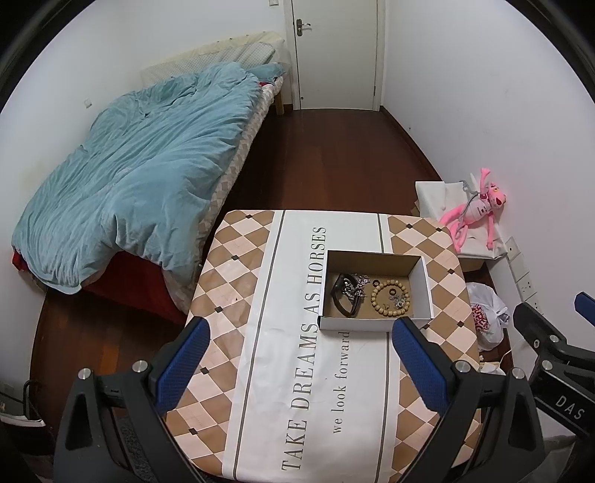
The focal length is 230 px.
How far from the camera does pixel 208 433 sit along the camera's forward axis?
0.27 metres

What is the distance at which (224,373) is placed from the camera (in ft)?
1.09

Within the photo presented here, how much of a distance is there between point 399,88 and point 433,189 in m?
1.28

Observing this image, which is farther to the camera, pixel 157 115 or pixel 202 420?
pixel 157 115

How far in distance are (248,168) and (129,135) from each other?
835 mm

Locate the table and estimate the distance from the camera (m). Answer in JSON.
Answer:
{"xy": [260, 372], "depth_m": 0.335}

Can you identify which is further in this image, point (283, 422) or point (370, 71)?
point (370, 71)

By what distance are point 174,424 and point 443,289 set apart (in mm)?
578

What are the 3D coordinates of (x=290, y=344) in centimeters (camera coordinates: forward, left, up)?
(36.2, 1.4, -15.5)

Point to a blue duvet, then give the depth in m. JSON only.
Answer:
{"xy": [141, 175], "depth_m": 0.422}

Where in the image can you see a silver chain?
(347, 294)

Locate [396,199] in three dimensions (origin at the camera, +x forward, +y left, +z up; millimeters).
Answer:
(1210, -564, 307)

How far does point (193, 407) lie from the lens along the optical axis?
294 millimetres

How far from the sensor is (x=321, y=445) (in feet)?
0.84

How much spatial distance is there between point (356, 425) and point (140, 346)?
95.2 centimetres

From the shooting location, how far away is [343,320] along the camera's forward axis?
12.48 inches

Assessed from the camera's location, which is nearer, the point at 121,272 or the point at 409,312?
the point at 409,312

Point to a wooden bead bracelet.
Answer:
(389, 299)

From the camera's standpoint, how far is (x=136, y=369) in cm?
6.1

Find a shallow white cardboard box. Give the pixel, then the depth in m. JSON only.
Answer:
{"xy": [421, 286], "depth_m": 0.349}

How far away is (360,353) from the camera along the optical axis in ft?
1.13

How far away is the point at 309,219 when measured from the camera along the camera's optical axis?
1.723ft
